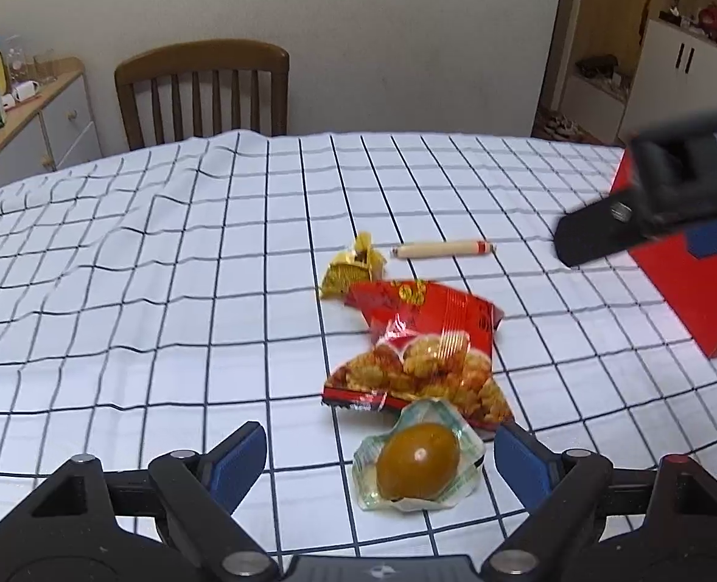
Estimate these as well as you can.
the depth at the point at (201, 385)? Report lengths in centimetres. 27.1 centimetres.
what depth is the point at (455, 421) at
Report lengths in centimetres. 23.4 centimetres.
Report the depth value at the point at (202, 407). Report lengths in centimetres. 25.8 centimetres.
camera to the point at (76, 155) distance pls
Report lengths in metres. 0.889 metres.
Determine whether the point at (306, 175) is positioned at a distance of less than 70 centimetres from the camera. Yes.
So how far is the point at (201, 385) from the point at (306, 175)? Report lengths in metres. 0.276 metres.
